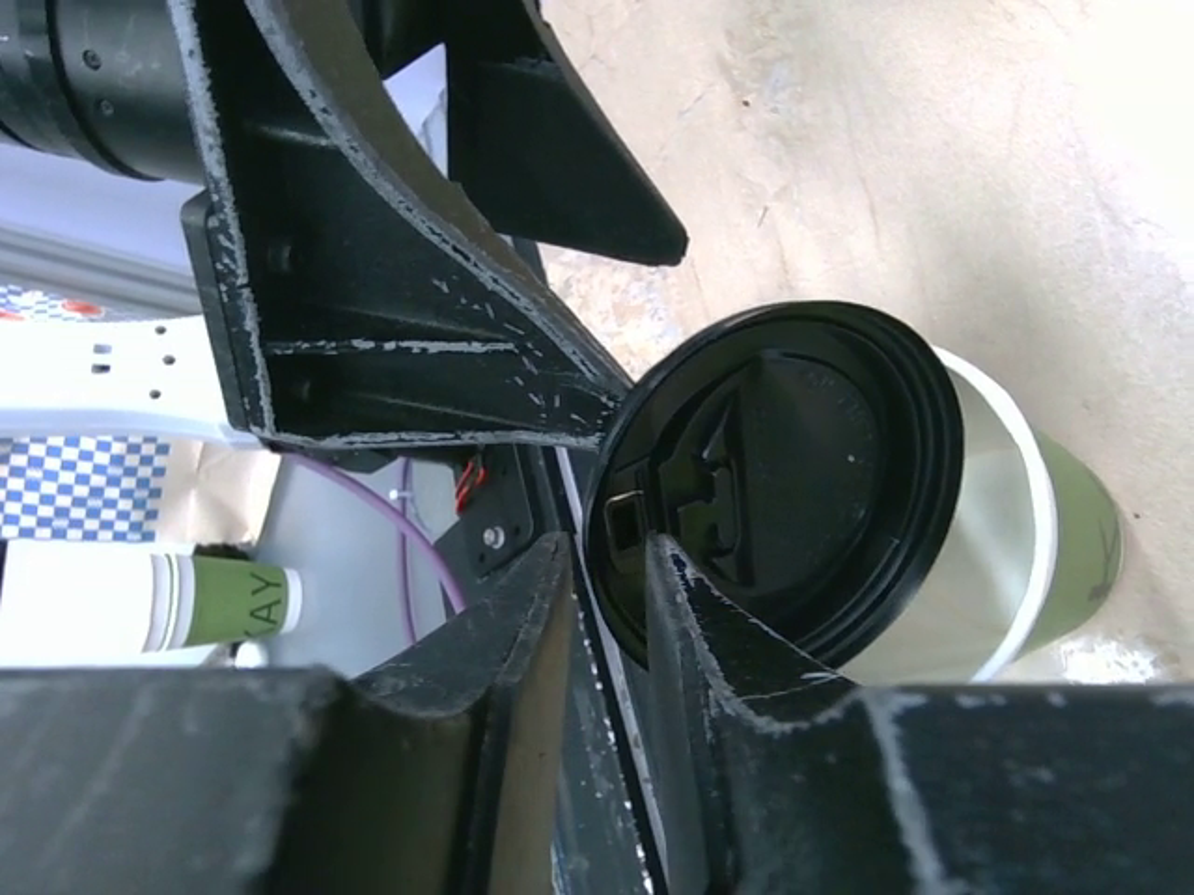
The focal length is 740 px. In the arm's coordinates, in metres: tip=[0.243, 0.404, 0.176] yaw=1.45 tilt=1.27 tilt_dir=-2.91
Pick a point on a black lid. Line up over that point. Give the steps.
Black lid: at (784, 468)
Where the gripper would land: (604, 547)
Gap right in the image ≈ 0.022 m
Gap up in the image ≈ 0.017 m
Image right, in the arm's axes = (cos(yaw), sin(yaw)) = (cos(1.45), sin(1.45)) = (0.121, 0.993)
Image up, in the arm's axes = (-sin(yaw), cos(yaw)) = (-0.993, 0.121)
Move = gap right · image right + gap up · image up = 0.022 · (0.121, 0.993) + 0.017 · (-0.993, 0.121) = (-0.014, 0.024) m
Target = tip + move = (0.243, 0.404) + (-0.014, 0.024) = (0.229, 0.428) m
Length of the move = √((-0.014)² + 0.024²) = 0.028 m
Lined up before the move (within 0.02 m)? 0.028 ≥ 0.02, so no
